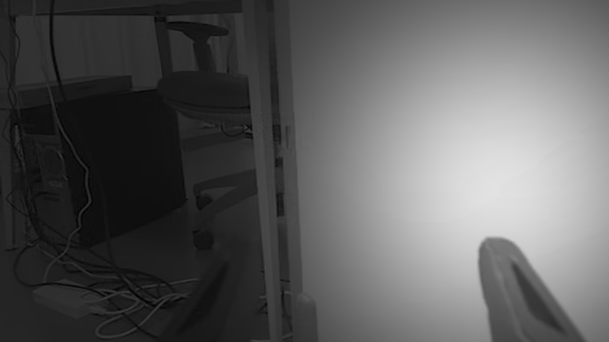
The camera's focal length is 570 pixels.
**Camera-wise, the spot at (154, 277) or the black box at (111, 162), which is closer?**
the spot at (154, 277)

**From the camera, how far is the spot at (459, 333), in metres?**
0.74 m

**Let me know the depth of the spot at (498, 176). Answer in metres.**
0.66 m

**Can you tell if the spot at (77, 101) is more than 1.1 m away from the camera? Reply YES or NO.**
YES

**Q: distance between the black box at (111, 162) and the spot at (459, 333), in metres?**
1.45 m

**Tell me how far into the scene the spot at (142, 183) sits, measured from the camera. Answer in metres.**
2.03 m

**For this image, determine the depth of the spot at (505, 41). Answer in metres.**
0.63 m

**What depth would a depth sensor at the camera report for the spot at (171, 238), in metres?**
1.91 m

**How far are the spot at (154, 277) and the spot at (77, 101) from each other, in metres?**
0.59 m

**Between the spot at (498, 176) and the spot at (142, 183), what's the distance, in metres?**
1.57 m

